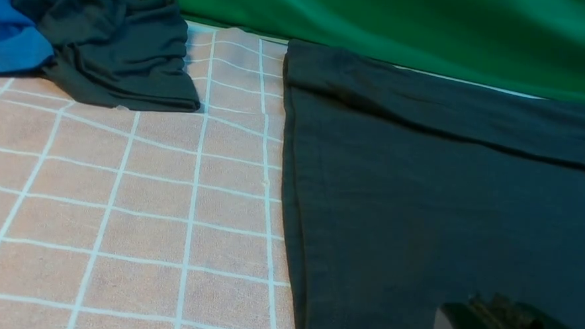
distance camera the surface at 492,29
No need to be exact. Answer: Around 66 centimetres.
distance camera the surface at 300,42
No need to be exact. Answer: Around 63 centimetres.
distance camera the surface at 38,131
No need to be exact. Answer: Around 39 centimetres.
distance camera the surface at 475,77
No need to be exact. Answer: Around 69 centimetres.
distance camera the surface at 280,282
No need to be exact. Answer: Around 33 centimetres.
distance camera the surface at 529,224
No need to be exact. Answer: Around 46 centimetres.
